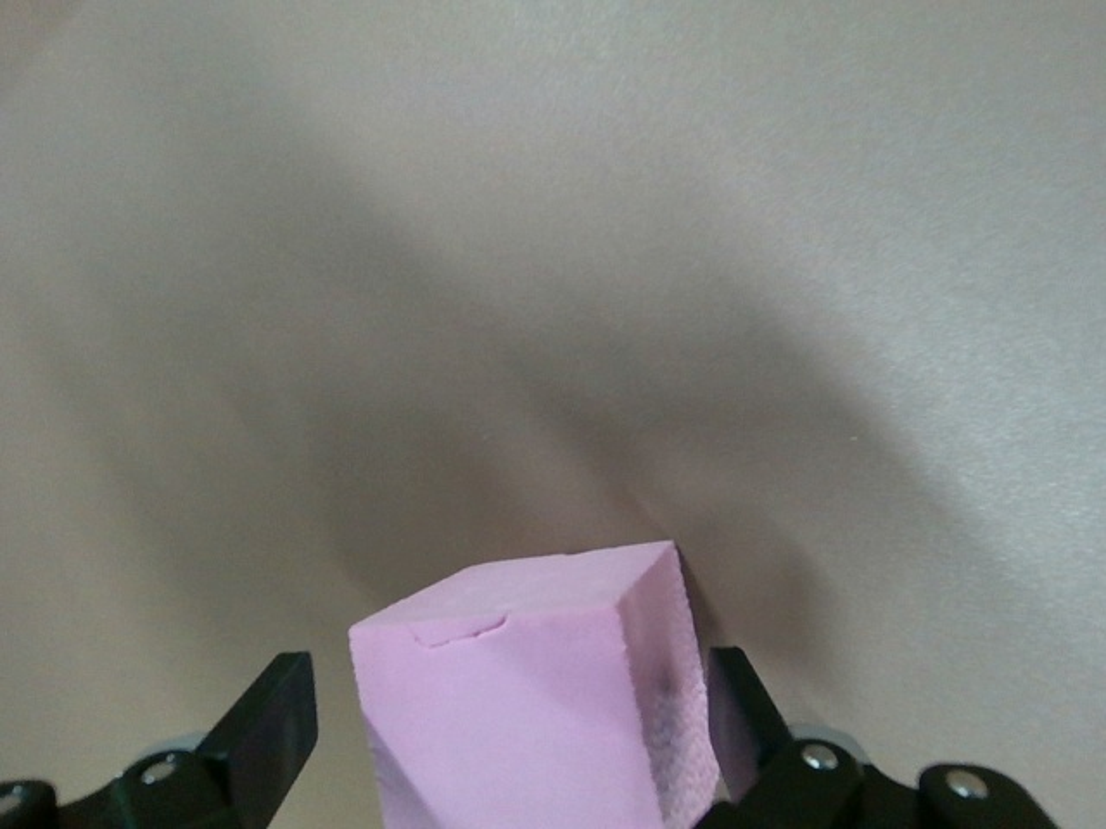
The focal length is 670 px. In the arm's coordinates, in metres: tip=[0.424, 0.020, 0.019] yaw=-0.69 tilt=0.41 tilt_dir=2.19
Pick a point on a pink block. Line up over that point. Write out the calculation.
Pink block: pixel (531, 689)
Where the gripper would land: (513, 660)
Gap right in the picture ≈ 0.021 m
Gap up in the picture ≈ 0.009 m (as if seen from straight overhead; perspective puts the point's pixel below the landing spot)
Picture right, in the arm's axes = (cos(yaw), sin(yaw)) = (cos(-0.69), sin(-0.69)) = (0.771, -0.637)
Picture up, in the arm's axes = (-sin(yaw), cos(yaw)) = (0.637, 0.771)
Move = gap right × picture right + gap up × picture up = 0.021 × (0.771, -0.637) + 0.009 × (0.637, 0.771) = (0.022, -0.006) m
Goal = tip + move = (0.424, 0.020) + (0.022, -0.006) = (0.446, 0.014) m
Distance to move = √(0.022² + (-0.006)²) = 0.023 m
Lined up before the move (within 0.02 m)? 0.023 ≥ 0.02, so no
